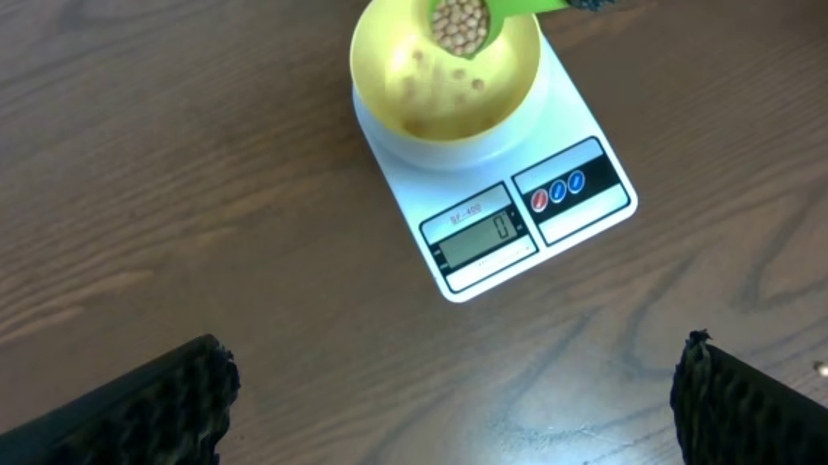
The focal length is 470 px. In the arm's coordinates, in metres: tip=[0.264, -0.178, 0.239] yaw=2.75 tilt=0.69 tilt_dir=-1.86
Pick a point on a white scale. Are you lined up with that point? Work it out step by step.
White scale: at (501, 212)
Where the gripper would land if it went straight down: (483, 332)
Offset right in the image ≈ 0.014 m
Offset up in the image ≈ 0.081 m
Image right, in the arm's axes = (cos(yaw), sin(yaw)) = (cos(2.75), sin(2.75)) = (-0.924, 0.382)
Image up, in the arm's axes = (-sin(yaw), cos(yaw)) = (-0.382, -0.924)
Move = offset right × image right + offset up × image up = 0.014 × (-0.924, 0.382) + 0.081 × (-0.382, -0.924) = (-0.044, -0.069) m
Goal = tip + move = (0.264, -0.178) + (-0.044, -0.069) = (0.220, -0.247) m
Length of the move = √((-0.044)² + (-0.069)²) = 0.082 m
Lined up (within 0.02 m)? 0.082 ≥ 0.02, so no
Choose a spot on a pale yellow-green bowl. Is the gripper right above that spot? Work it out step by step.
Pale yellow-green bowl: at (443, 96)
Where the gripper would land if it went straight down: (483, 332)
Offset right in the image ≈ -0.025 m
Offset up in the image ≈ 0.154 m
Image right, in the arm's axes = (cos(yaw), sin(yaw)) = (cos(2.75), sin(2.75)) = (-0.924, 0.382)
Image up, in the arm's axes = (-sin(yaw), cos(yaw)) = (-0.382, -0.924)
Move = offset right × image right + offset up × image up = -0.025 × (-0.924, 0.382) + 0.154 × (-0.382, -0.924) = (-0.036, -0.152) m
Goal = tip + move = (0.264, -0.178) + (-0.036, -0.152) = (0.228, -0.330) m
Length of the move = √((-0.036)² + (-0.152)²) = 0.156 m
Lined up (within 0.02 m)? 0.156 ≥ 0.02, so no
